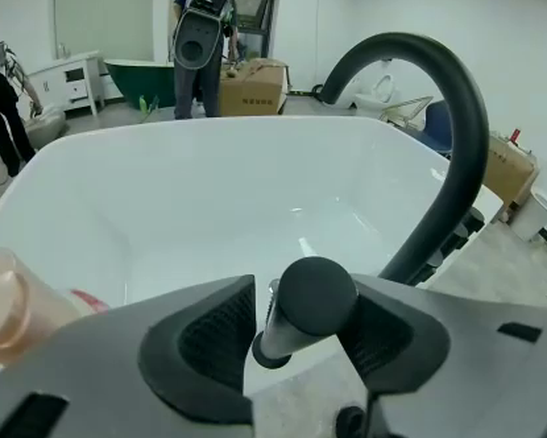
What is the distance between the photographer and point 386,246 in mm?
865

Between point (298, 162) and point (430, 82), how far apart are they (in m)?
2.61

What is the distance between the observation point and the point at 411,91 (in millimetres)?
2023

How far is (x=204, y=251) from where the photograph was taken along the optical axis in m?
0.80

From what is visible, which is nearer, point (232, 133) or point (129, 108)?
point (232, 133)

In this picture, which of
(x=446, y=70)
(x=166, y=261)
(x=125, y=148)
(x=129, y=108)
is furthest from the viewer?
(x=129, y=108)

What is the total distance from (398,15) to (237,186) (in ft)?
11.29

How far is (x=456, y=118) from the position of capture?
0.258 feet

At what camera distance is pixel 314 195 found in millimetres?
974

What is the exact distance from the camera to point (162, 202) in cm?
69.8

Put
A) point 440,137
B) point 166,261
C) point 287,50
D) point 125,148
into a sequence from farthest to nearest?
point 287,50, point 440,137, point 166,261, point 125,148

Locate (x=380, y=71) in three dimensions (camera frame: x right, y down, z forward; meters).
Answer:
(1.676, -2.270, 2.309)

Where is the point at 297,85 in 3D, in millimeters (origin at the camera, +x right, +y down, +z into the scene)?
(392, -2349, 2971)

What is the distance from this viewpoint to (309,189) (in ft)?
3.07

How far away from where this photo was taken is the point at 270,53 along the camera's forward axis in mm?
2511

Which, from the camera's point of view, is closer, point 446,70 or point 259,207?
point 446,70

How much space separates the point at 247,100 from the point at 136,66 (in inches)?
52.71

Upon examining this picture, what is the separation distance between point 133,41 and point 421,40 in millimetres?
3416

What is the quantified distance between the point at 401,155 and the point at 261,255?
2.516 feet

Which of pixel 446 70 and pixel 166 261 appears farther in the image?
pixel 166 261

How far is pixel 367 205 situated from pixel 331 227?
22.5 cm

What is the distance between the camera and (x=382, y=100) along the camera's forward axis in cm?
220.2

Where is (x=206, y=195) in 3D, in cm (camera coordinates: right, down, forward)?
(-26.1, -8.5, 75.4)
